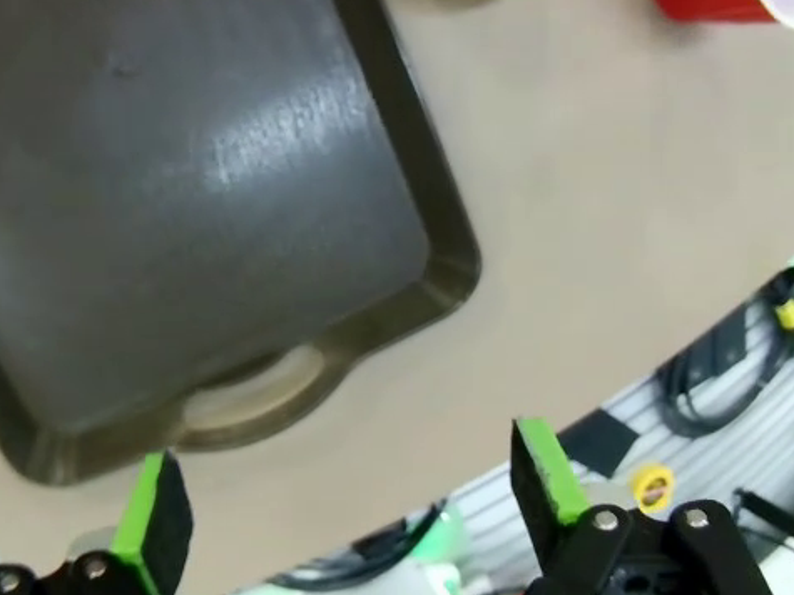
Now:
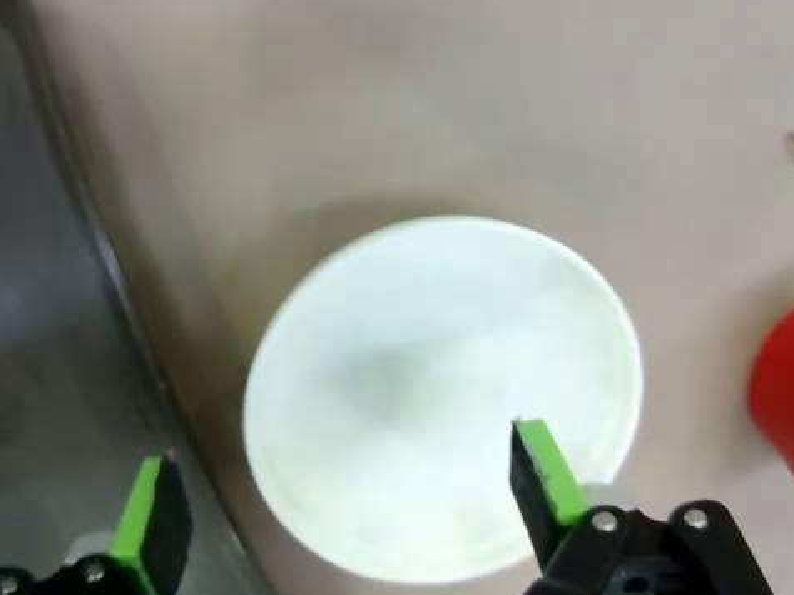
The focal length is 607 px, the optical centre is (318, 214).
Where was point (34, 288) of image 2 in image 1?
out of view
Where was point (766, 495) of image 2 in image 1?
[693, 72]
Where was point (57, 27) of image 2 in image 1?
out of view
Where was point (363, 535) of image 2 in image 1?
out of view
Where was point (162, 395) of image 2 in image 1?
out of view
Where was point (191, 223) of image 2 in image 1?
out of view
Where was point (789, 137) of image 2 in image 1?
out of view
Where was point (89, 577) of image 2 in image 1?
on the gripper
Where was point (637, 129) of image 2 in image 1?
out of view
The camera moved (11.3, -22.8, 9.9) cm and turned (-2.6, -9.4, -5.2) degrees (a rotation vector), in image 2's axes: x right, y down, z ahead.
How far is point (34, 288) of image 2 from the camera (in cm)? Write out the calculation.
Same point in image 1: out of view, so can't triangulate
Depth by eye ≈ 19.1 cm
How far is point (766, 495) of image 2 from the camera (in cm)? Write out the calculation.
Same point in image 1: (693, 72)
Lens distortion: too large to triangulate
Depth by eye ≈ 21.5 cm
